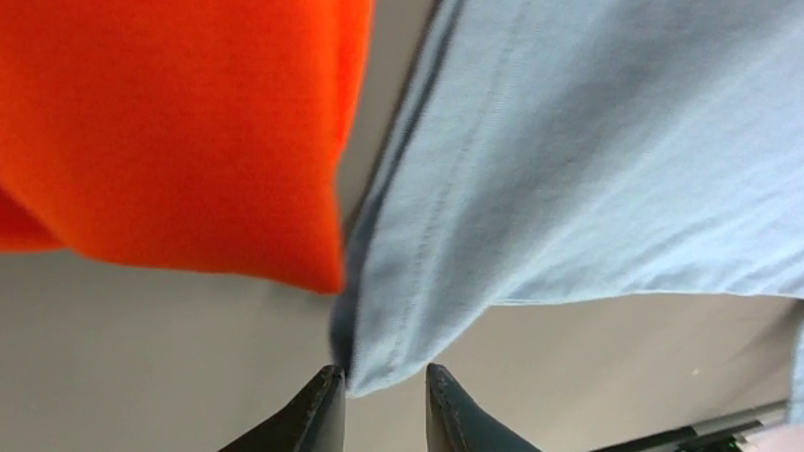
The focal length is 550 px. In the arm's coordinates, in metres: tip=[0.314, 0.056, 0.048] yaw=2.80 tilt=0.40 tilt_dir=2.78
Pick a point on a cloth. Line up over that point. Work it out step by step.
Cloth: at (606, 133)
Spot straight below the gripper: (366, 343)
Error right in the picture: about 0.074 m
Error up in the picture: about 0.044 m
Picture right, in the arm's axes = (cos(yaw), sin(yaw)) = (cos(2.80), sin(2.80)) = (-0.942, 0.335)
Picture up, in the arm's axes = (-sin(yaw), cos(yaw)) = (-0.335, -0.942)
Move = error right * picture right + error up * picture up = 0.074 * (-0.942, 0.335) + 0.044 * (-0.335, -0.942) = (-0.084, -0.017) m
New position = tip + move = (0.314, 0.056) + (-0.084, -0.017) = (0.230, 0.039) m
Length of the move = sqrt((-0.084)^2 + (-0.017)^2) = 0.086 m
Lined up to begin with (within 0.02 m)? 0.086 >= 0.02, so no
